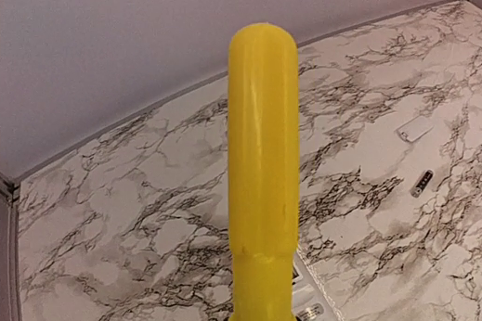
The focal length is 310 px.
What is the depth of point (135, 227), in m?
0.383
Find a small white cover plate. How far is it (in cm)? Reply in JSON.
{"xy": [413, 128], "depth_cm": 40.3}
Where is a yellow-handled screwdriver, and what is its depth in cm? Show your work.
Pixel: (262, 190)
Endpoints: (228, 185), (298, 185)
Apparent size = 298 - 228 = 70 px
Physical size ≈ 1.6 cm
Depth = focal length × physical size / apparent size = 310 × 1.6 / 70 = 7.1 cm
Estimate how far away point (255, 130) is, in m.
0.067
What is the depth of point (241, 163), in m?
0.069
